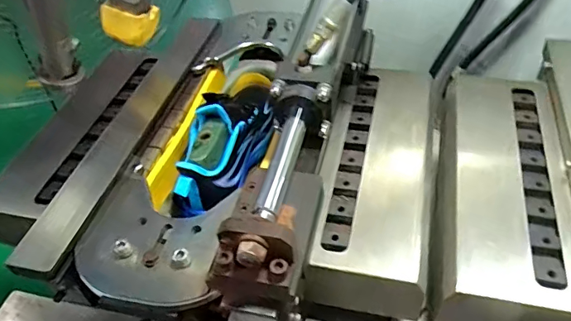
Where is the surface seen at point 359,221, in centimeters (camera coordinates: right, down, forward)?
(8.1, 6.7, 51.5)

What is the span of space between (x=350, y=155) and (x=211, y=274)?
0.246m

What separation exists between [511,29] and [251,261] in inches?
25.01

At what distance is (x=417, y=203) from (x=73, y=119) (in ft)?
1.568

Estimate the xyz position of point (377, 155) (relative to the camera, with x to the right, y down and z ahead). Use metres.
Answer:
(0.114, -0.007, 0.580)

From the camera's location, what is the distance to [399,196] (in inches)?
21.25

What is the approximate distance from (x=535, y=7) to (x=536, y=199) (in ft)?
1.281

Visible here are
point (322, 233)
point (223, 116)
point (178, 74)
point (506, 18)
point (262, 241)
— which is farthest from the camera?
point (506, 18)

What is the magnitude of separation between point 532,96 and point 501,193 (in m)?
0.183

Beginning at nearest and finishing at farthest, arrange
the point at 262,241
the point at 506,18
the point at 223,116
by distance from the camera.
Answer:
the point at 262,241 < the point at 223,116 < the point at 506,18

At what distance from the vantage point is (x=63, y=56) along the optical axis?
0.509 metres

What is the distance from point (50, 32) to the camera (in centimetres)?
49.2

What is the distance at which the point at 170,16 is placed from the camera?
976 millimetres

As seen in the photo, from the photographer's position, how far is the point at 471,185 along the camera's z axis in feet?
1.768

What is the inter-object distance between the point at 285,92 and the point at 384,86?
21.2 cm

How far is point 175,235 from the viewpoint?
0.503 m

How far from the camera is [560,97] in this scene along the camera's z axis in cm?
60.8

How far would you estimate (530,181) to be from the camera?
0.536 metres

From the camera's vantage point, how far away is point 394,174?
0.560 metres

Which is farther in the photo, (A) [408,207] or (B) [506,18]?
(B) [506,18]

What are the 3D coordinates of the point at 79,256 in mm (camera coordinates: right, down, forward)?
(-217, 101, 495)

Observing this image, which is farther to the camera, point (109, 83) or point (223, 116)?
point (109, 83)

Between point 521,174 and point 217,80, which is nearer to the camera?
point 521,174
